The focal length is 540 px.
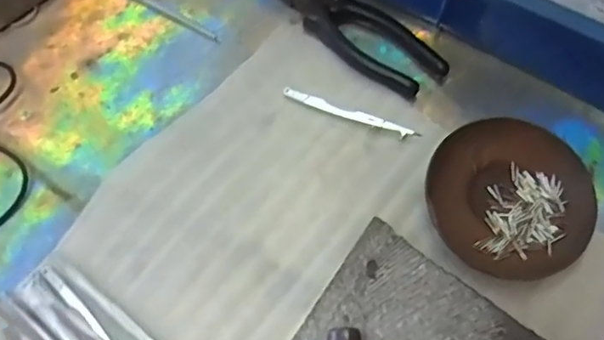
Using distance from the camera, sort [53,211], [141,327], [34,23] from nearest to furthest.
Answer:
1. [141,327]
2. [53,211]
3. [34,23]

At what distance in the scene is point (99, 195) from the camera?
380 millimetres

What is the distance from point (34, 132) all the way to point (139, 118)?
0.075m

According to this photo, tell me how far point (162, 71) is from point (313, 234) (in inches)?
7.01

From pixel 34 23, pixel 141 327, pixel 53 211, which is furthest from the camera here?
pixel 34 23

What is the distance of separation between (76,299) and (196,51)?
0.674 ft

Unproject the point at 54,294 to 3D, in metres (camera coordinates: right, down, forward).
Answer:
(-0.158, 0.080, 0.357)

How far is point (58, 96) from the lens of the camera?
42.2cm

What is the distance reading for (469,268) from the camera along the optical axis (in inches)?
14.12

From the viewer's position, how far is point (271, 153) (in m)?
0.397

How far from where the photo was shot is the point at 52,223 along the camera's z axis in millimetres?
381

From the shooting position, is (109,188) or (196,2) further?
(196,2)

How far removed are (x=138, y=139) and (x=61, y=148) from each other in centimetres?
5.4

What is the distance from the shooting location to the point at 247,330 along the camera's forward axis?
0.353 meters

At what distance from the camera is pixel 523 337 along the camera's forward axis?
29.5 cm

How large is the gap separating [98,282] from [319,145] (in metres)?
0.176

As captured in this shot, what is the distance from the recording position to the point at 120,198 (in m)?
0.378

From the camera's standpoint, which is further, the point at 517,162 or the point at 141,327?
the point at 517,162

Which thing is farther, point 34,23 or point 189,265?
point 34,23

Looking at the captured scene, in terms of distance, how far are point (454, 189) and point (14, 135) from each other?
322 millimetres

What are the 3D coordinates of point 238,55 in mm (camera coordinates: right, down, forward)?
(-51, -91, 437)

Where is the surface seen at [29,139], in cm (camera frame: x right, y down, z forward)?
(-19.8, -2.2, 40.6)

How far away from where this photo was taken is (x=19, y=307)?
354mm
